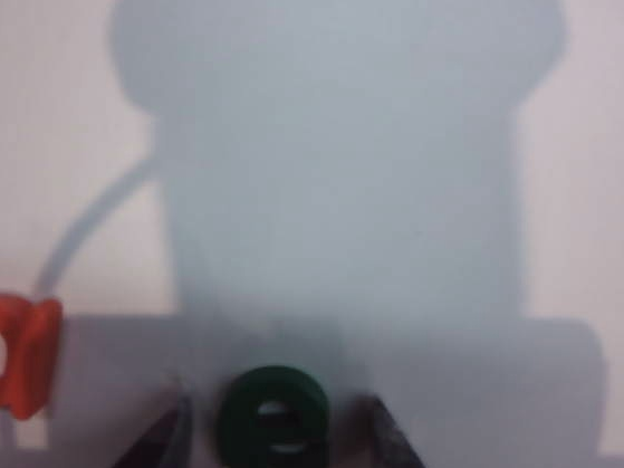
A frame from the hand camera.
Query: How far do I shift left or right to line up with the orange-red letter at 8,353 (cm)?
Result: Left by 5.1 centimetres
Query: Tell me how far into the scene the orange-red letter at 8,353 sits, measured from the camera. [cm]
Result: About 9.6 centimetres
